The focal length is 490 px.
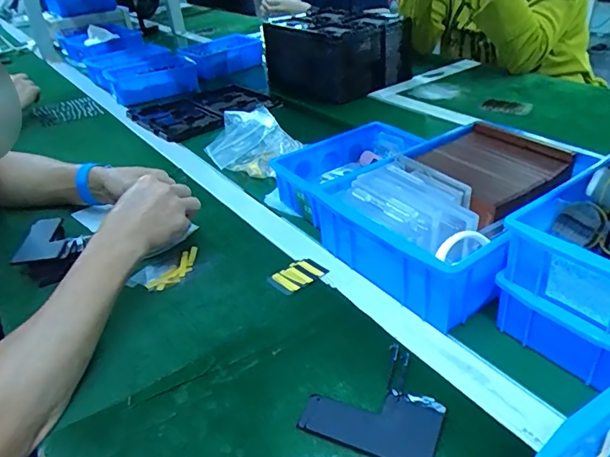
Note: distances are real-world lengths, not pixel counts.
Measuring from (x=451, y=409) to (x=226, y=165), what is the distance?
518mm

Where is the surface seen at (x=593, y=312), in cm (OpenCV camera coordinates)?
(21.7, 6.3, 36.7)

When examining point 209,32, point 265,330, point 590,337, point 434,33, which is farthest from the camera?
point 209,32

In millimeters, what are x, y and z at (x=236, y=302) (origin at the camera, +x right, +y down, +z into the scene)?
(-73, 79, 522)

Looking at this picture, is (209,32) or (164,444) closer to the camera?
(164,444)

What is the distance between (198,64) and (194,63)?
0.119 ft

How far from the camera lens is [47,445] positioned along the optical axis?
0.390m

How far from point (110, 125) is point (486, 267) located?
906 millimetres

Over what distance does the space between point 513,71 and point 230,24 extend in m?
1.325

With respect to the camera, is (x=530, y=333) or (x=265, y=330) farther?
(x=265, y=330)

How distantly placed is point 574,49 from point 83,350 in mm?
1298

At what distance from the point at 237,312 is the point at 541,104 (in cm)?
76.1

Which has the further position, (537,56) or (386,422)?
(537,56)

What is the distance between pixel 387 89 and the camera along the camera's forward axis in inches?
41.70

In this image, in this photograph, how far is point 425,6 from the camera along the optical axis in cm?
114.5

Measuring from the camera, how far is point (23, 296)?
548 millimetres

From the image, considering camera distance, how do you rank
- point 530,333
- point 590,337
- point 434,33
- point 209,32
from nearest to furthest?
point 590,337, point 530,333, point 434,33, point 209,32

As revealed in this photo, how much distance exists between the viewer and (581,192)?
1.451ft

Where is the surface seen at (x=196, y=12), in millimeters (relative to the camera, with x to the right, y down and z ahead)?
(-573, -1144, 2578)

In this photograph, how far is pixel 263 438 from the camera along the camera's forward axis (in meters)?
0.380

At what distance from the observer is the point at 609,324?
35.8 centimetres

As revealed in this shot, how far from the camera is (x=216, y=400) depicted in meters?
0.414

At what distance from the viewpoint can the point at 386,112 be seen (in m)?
1.114
